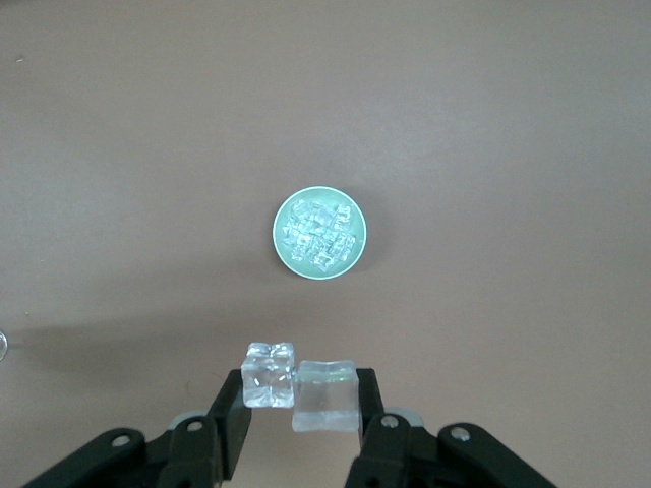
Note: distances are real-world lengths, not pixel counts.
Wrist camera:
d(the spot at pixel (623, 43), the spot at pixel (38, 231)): 0.935 m
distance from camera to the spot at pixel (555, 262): 0.612 m
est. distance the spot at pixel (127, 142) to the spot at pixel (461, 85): 0.513 m
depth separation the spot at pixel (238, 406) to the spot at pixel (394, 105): 0.452 m
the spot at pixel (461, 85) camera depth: 0.583 m
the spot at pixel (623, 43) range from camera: 0.571 m
